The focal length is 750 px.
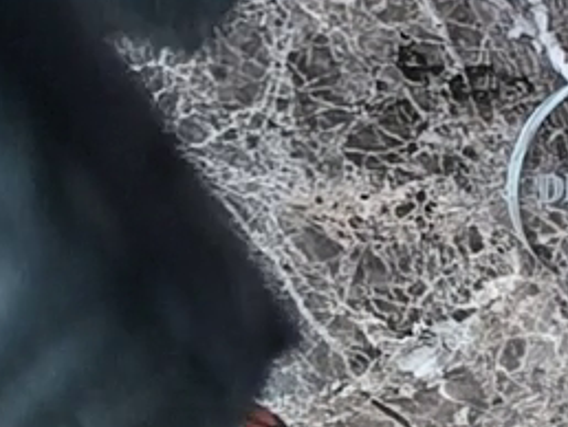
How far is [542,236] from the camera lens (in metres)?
0.21

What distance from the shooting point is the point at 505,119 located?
0.668 ft

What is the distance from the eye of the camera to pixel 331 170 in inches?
8.16

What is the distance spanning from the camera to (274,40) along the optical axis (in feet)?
0.65

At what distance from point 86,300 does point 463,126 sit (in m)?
0.19

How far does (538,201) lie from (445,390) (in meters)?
0.06

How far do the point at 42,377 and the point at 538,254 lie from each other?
0.20 metres

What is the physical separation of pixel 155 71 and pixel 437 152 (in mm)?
81

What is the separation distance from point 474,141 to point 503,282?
0.140ft

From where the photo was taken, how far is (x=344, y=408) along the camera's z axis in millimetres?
226

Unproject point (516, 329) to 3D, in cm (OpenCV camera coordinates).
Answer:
(7.0, 3.5, 21.9)

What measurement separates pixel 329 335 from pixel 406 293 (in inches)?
0.99

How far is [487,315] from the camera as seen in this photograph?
218mm

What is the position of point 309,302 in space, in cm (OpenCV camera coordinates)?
(0.7, 2.6, 21.7)

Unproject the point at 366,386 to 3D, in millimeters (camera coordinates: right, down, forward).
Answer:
(25, 52, 224)

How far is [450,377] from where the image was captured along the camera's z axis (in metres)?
0.22

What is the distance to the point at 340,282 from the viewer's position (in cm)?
21.5

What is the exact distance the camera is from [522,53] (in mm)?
199
